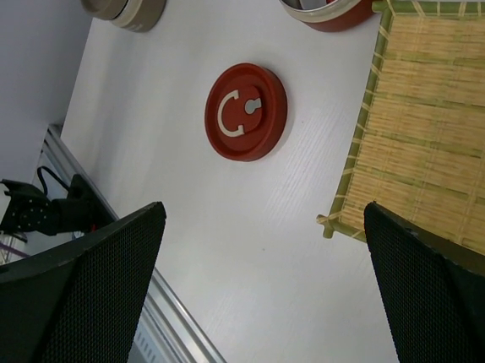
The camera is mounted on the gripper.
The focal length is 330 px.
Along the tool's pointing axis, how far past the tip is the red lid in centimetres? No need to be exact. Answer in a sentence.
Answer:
Depth-wise, along the approach, the red lid lies in front of the fingers by 22 centimetres.
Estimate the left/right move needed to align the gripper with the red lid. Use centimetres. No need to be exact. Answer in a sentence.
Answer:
To line the gripper up with the red lid, it needs to move 2 centimetres to the left.
